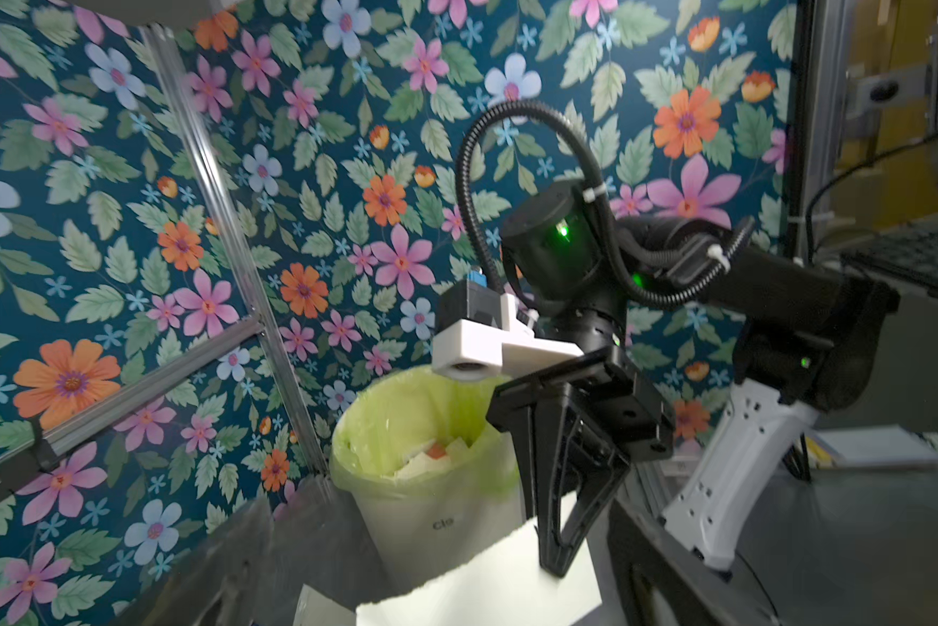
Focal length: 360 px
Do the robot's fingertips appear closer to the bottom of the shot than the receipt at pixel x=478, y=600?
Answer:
No.
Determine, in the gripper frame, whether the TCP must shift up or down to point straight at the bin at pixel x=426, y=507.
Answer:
In the gripper frame, the vertical direction toward the bin at pixel x=426, y=507 is down.
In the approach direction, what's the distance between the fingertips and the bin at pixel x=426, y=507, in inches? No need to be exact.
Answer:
Measured along the approach axis, the fingertips are short of the bin at pixel x=426, y=507 by 8 inches.
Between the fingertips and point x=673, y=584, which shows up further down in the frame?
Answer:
In the frame, point x=673, y=584 appears further down.
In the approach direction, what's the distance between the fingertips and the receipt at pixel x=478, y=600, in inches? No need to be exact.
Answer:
Measured along the approach axis, the fingertips are short of the receipt at pixel x=478, y=600 by 1 inch.
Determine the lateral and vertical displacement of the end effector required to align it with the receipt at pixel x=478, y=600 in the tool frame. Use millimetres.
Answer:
To center the receipt at pixel x=478, y=600 on the tool axis, the gripper moves 15 millimetres to the right and 92 millimetres down.
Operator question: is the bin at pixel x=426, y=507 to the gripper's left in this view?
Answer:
yes
